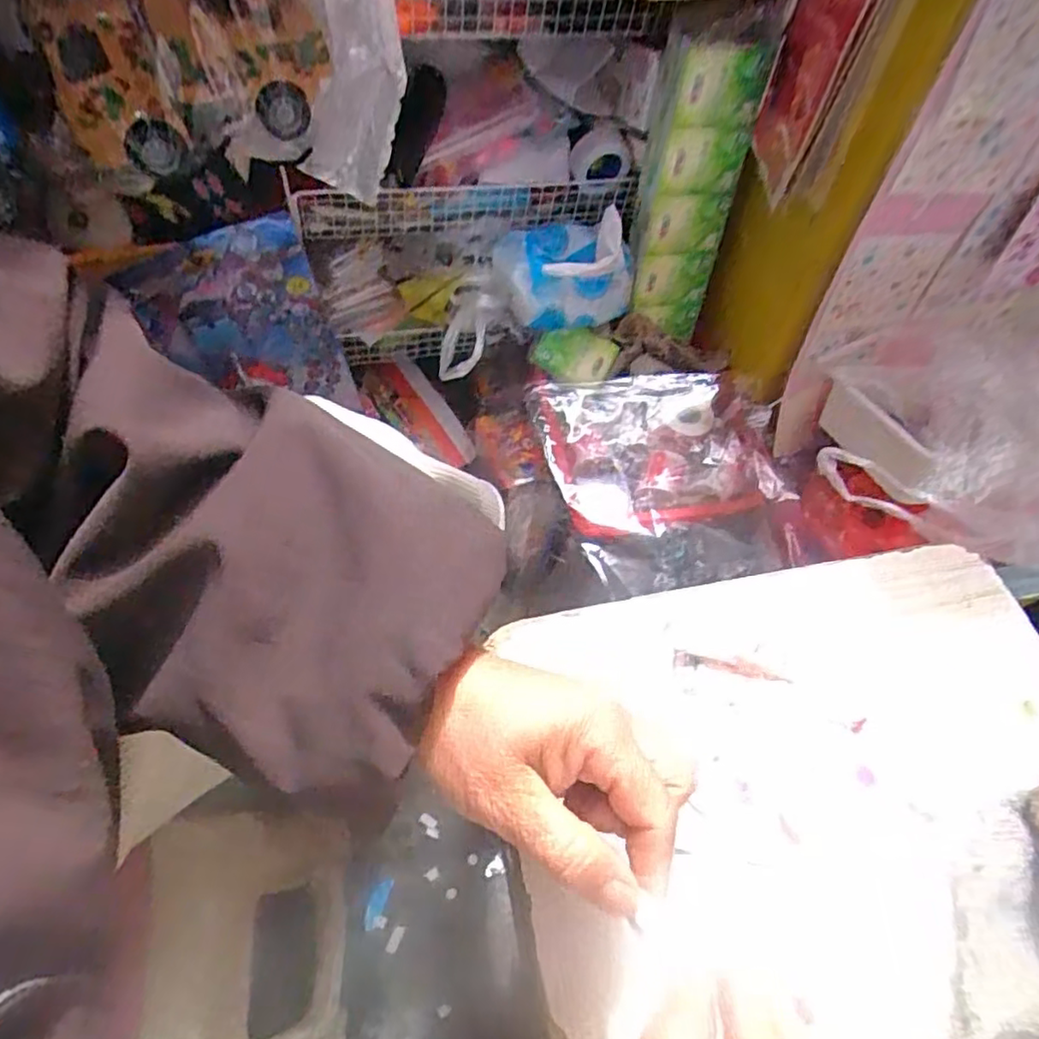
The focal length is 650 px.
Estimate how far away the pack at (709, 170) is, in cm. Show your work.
Endpoints: (726, 40), (648, 322)
Actual span ≈ 26.2 cm
Span in pixels = √((726 - 648)² + (322 - 40)²) = 293 px
Depth = focal length · actual span / span in pixels = 650 · 26.2 / 293 = 58.1 cm
